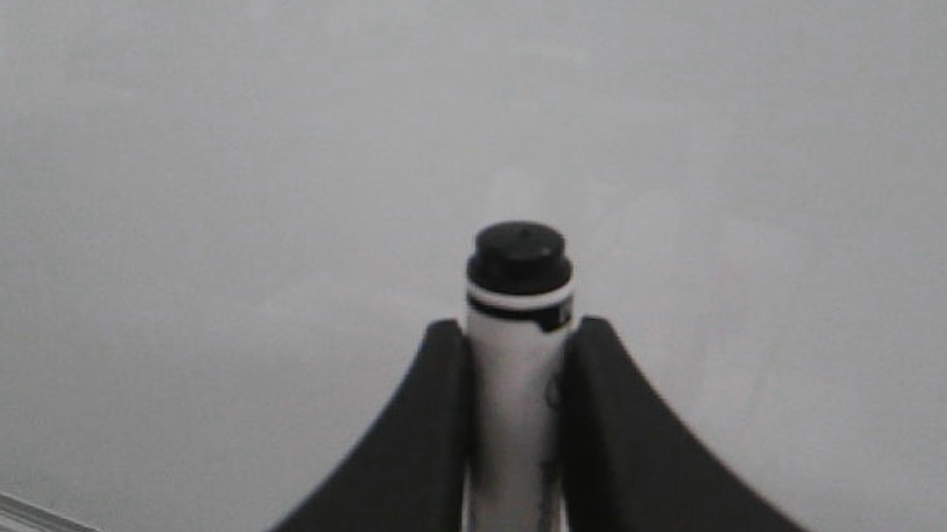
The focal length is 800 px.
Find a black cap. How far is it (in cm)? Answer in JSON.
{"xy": [518, 260], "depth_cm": 11.2}
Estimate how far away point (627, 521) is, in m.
0.07
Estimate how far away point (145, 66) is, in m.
0.27
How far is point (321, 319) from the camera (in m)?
0.26
